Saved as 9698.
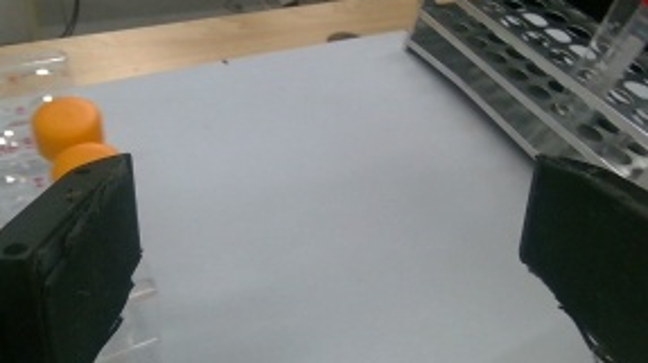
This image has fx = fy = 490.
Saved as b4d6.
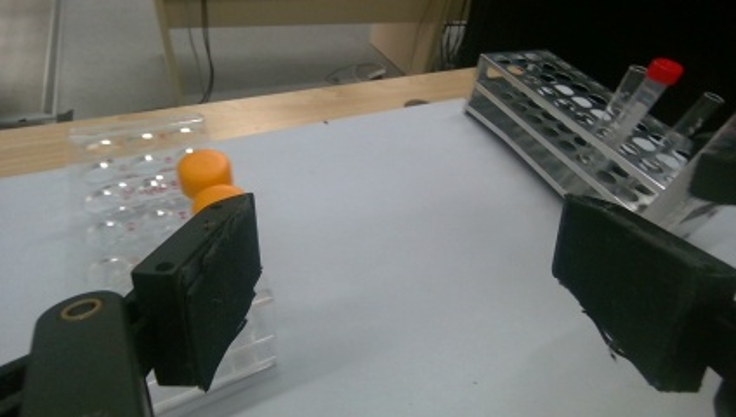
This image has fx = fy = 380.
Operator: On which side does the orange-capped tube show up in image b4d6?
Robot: Left
